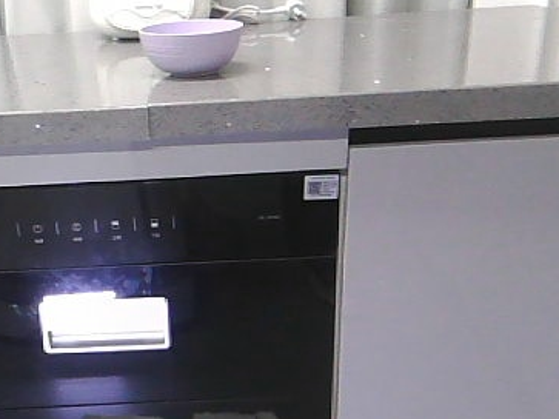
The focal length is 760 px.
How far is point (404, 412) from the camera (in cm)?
102.5
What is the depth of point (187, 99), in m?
0.857
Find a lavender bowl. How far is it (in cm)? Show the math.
Position in the image: (196, 46)
Edges: (143, 47), (236, 47)
Apparent size = 236 − 143 = 93 px
True size ≈ 11.4 cm
Distance from the camera = focal length × true size / apparent size = 760 × 11.4 / 93 = 93.2 cm
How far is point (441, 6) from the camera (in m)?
1.414
